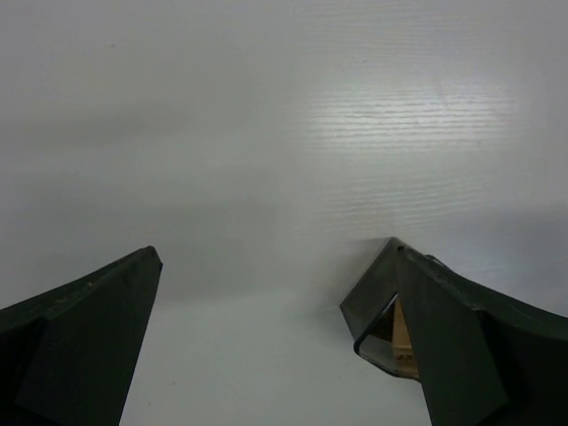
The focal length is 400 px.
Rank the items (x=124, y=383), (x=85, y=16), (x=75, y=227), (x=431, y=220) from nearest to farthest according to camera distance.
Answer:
(x=124, y=383) < (x=85, y=16) < (x=75, y=227) < (x=431, y=220)

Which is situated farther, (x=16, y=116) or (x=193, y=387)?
(x=193, y=387)

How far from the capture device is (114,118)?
27.5cm

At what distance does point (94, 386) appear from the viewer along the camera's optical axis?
0.104 meters

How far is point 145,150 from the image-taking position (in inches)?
11.06

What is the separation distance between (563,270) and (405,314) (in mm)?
271

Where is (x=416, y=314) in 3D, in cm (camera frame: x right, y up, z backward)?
(4.2, -3.2, -12.6)

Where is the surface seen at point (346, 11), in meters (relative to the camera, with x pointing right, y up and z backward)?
(0.044, 0.141, -0.273)

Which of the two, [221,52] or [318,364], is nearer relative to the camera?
[221,52]

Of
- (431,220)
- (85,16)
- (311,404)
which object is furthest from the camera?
(311,404)

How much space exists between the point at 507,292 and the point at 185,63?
31.2 centimetres

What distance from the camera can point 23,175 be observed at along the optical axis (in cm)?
27.8

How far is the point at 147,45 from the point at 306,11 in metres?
0.111

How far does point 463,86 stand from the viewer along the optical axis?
29.0cm

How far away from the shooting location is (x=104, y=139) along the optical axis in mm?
277

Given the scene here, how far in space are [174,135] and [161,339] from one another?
0.514 feet

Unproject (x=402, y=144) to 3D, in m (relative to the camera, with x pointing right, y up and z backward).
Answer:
(0.089, 0.051, -0.295)

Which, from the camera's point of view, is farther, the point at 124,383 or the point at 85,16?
the point at 85,16

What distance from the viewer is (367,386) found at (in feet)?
1.090

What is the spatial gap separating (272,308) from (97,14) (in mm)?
242

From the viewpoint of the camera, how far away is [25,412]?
0.078 meters

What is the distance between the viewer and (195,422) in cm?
32.6

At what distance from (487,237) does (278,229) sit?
170 mm
